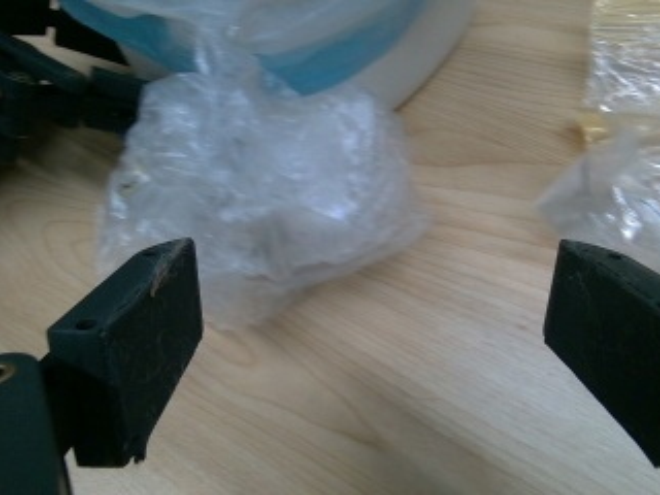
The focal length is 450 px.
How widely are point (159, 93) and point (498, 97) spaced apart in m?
0.152

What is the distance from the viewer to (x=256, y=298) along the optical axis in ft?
0.460

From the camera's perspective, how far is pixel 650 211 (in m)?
0.161

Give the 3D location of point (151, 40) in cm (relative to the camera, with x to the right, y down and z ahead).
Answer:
(-6.5, -7.6, 16.3)

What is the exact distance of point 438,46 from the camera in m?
0.212

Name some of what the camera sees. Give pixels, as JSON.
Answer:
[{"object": "crumpled clear wrapper", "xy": [260, 207]}]

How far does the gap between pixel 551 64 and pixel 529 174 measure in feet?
0.257

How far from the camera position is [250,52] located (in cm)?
14.5

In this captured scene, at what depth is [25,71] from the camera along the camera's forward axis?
159mm

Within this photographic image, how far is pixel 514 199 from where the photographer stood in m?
0.178

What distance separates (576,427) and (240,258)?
0.109m

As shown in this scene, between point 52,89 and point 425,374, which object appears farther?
point 52,89

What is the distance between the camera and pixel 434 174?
19.1 centimetres

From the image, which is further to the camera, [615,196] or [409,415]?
[615,196]

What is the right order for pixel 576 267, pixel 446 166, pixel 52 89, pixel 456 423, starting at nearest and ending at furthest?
1. pixel 576 267
2. pixel 456 423
3. pixel 52 89
4. pixel 446 166

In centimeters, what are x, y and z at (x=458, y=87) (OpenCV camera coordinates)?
(6.4, -8.0, 22.2)

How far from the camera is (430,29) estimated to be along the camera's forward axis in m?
0.198
